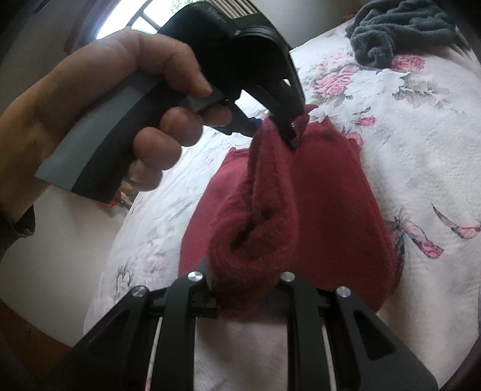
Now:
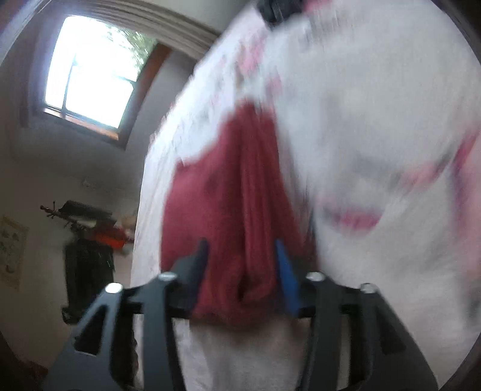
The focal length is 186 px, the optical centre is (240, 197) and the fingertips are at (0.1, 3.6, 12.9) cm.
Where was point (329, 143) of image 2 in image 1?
[417, 186]
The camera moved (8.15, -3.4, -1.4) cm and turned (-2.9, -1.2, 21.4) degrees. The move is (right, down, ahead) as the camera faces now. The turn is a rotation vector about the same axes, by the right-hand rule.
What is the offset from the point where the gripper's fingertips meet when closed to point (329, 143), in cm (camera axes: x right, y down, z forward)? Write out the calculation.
Same point in image 1: (417, 186)
Lens distortion: too large to triangulate
Depth by eye ≈ 11.5 cm
Right of the camera ≈ 6.2 cm
Down from the camera ≈ -3.7 cm
From the fingertips = (right, down, depth) − fingertips = (6.2, -3.7, 11.5) − (0.1, 3.6, 12.9) = (6.1, -7.3, -1.4) cm
Between the fingers? no
